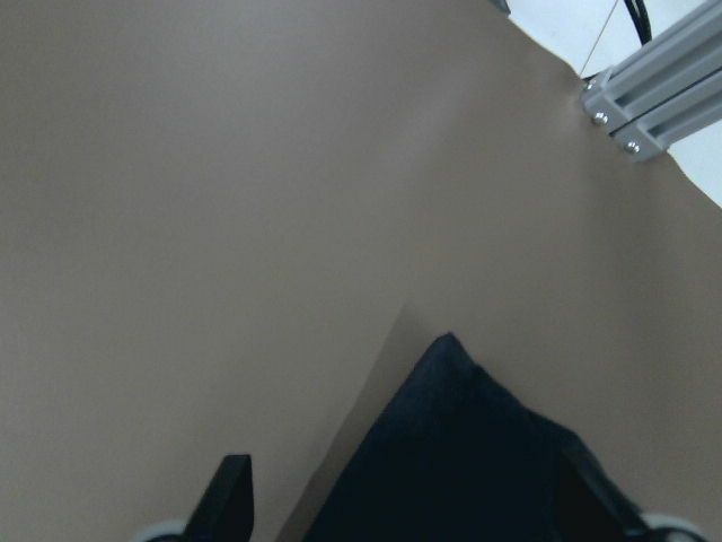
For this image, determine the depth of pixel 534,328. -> 12.8 inches.
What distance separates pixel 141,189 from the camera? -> 10.1 inches.
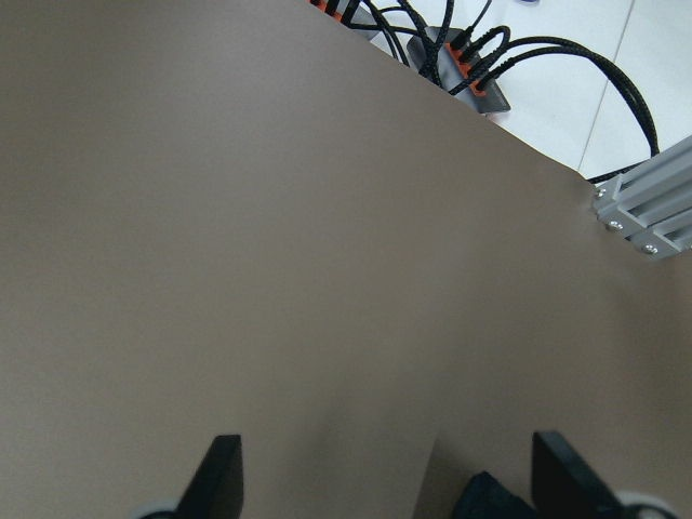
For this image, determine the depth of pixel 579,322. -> 13.7 inches.
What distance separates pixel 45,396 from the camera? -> 9.2 inches.
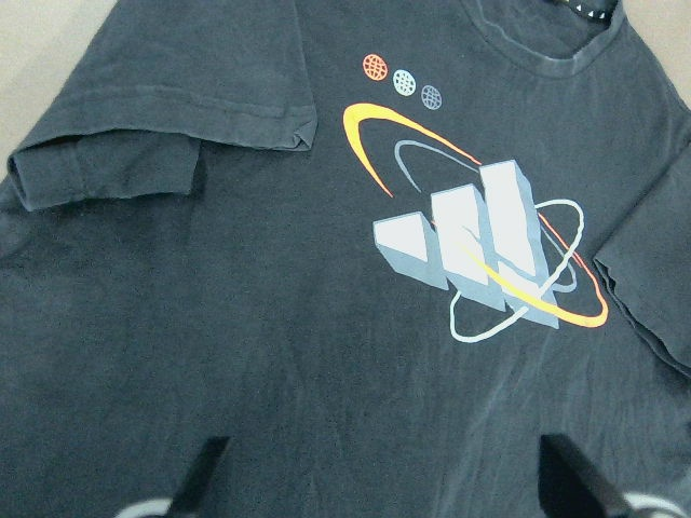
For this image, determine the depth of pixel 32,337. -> 8.3 inches.
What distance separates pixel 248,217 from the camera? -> 10.5 inches.
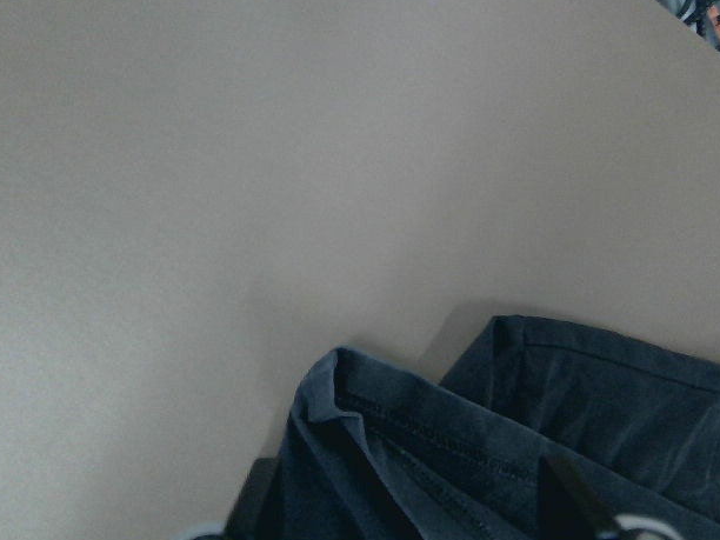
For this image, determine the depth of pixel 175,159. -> 8.9 inches.
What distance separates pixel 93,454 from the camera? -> 7.7 inches.
